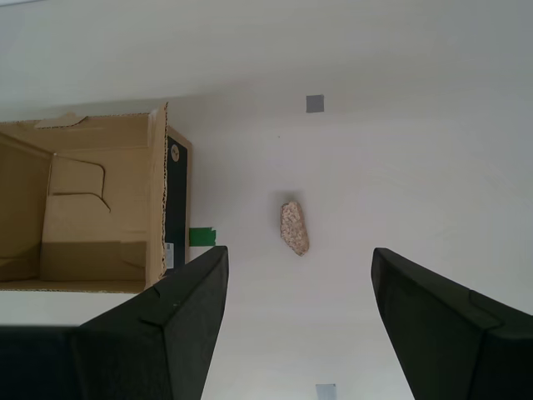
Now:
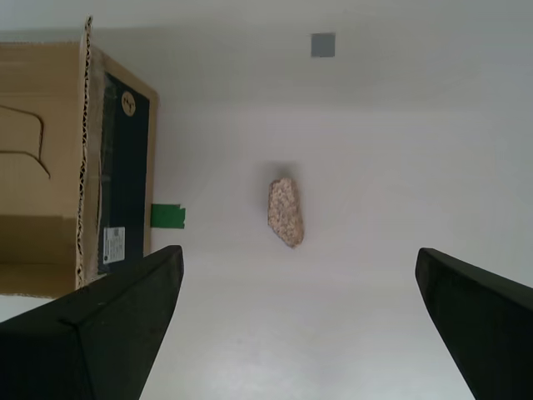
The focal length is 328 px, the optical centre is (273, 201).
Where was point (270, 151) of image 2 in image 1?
[279, 182]
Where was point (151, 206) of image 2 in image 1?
[189, 229]
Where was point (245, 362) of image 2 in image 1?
[267, 351]
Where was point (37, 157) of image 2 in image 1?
[101, 196]
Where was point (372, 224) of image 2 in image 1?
[361, 234]
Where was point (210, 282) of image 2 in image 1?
[237, 287]
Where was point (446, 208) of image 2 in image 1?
[417, 219]
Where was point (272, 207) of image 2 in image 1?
[284, 223]
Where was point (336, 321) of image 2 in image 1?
[338, 312]
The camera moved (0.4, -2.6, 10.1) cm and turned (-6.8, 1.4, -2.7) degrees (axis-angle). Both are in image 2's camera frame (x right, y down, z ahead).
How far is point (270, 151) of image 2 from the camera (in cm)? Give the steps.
Same point in image 1: (279, 182)
Lens distortion: small
With the camera's turn undone = (279, 182) rotated by (6.8, -1.4, 2.7) degrees = (273, 143)
Shift in y = 143 − 151 = -8 px, too small to triangulate
Estimated depth ≈ 34.0 cm
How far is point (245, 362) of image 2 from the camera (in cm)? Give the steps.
Same point in image 1: (267, 351)
Lens distortion: small
With the camera's turn undone = (267, 351) rotated by (6.8, -1.4, 2.7) degrees = (254, 306)
Shift in y = 306 − 362 = -56 px
Pixels from centre = 306 − 201 = 105 px
Depth = (focal length × move down − pixels from centre × move ahead) / shift = (328 × (-2.6) − 105 × 10.1) / (-56) = (-852.8 − 1060.5) / (-56) = -1913.3 / (-56) = 34.2 cm
